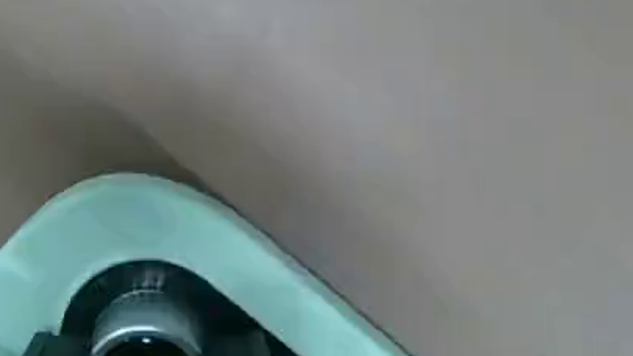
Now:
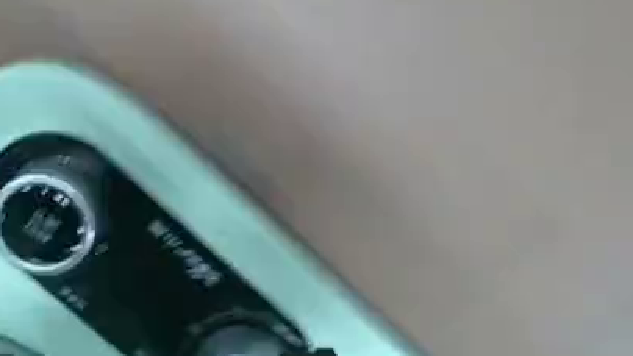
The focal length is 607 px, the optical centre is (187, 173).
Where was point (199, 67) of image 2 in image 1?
[279, 160]
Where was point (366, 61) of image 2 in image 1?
[462, 144]
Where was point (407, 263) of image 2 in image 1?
out of view
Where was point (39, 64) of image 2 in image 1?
[127, 185]
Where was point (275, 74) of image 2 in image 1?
[364, 163]
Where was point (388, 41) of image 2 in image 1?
[485, 122]
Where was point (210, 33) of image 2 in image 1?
[290, 122]
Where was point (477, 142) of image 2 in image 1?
[585, 225]
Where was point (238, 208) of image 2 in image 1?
[358, 334]
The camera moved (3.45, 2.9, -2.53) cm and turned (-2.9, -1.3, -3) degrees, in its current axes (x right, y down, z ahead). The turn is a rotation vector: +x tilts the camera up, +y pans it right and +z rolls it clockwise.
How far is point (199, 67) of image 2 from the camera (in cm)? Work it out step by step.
In image 1: (279, 160)
Lens distortion: small
Corrected for the turn = (279, 160) rotated by (2.9, 1.3, 3) degrees = (295, 134)
Parallax in x = 295 - 199 = 96 px
Pixels from centre = 295 - 187 = 108 px
Depth = (focal length × move right - pixels from centre × move ahead) / parallax = (607 × 3.45 - 108 × (-2.53)) / 96 = (2094.15 - (-273.24)) / 96 = 2367.39 / 96 = 24.7 cm
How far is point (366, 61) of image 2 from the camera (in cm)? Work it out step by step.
In image 1: (462, 144)
Lens distortion: small
Corrected for the turn = (462, 144) rotated by (2.9, 1.3, 3) degrees = (482, 128)
Parallax in x = 482 - 366 = 116 px
Pixels from centre = 482 - 187 = 295 px
Depth = (focal length × move right - pixels from centre × move ahead) / parallax = (607 × 3.45 - 295 × (-2.53)) / 116 = (2094.15 - (-746.35)) / 116 = 2840.5 / 116 = 24.5 cm
